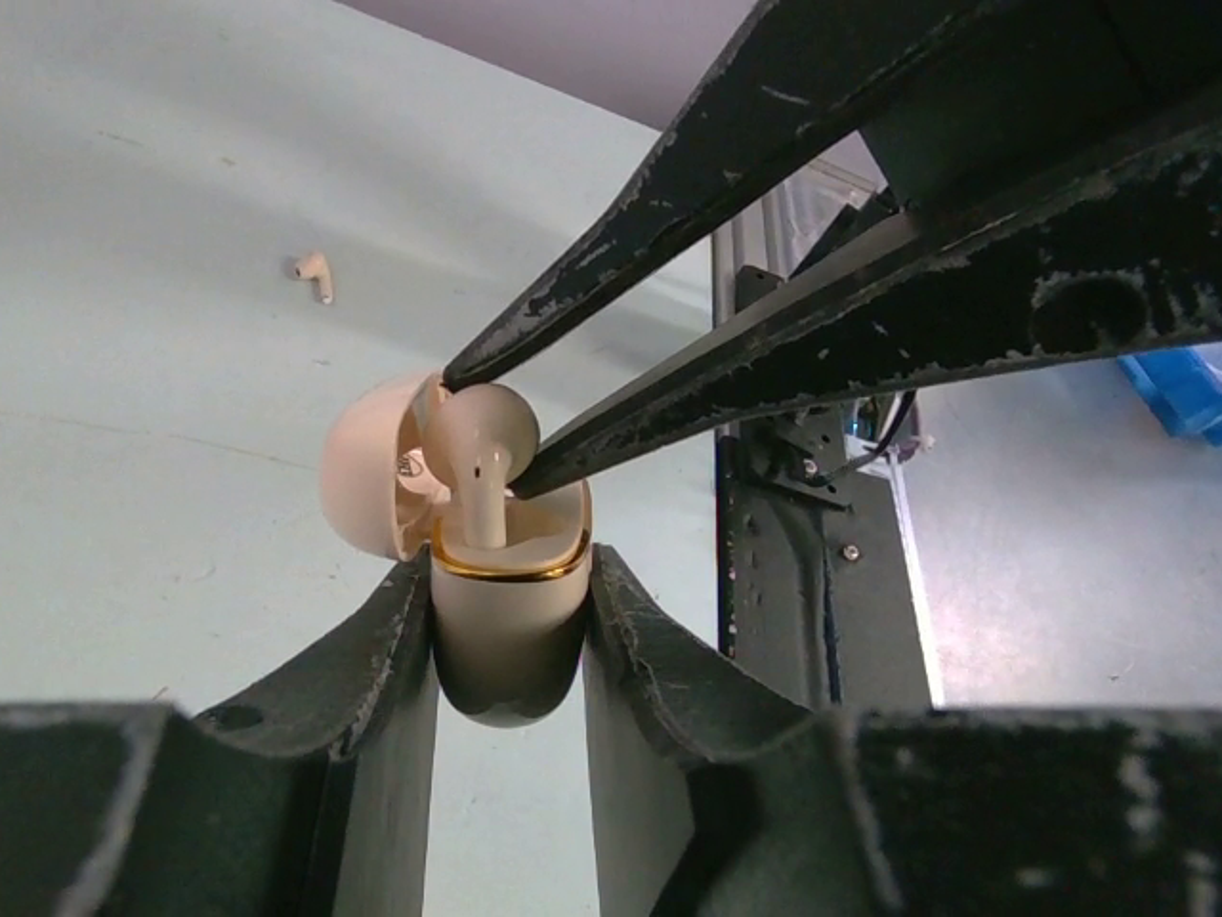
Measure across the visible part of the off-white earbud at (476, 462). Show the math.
Physical span: about 1.4 cm
Edge pixels: (426, 446), (516, 475)
Span in pixels = sqrt((516 - 426)^2 + (475 - 446)^2) = 95 px
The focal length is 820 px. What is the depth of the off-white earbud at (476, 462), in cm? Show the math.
Distance = focal length * physical span / span in pixels = 820 * 1.4 / 95 = 12.1 cm
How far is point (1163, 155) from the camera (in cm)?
7.2
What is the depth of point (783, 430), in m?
0.506
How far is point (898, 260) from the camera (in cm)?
8.8
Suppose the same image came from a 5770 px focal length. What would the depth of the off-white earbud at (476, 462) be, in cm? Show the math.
Distance = focal length * physical span / span in pixels = 5770 * 1.4 / 95 = 85.0 cm
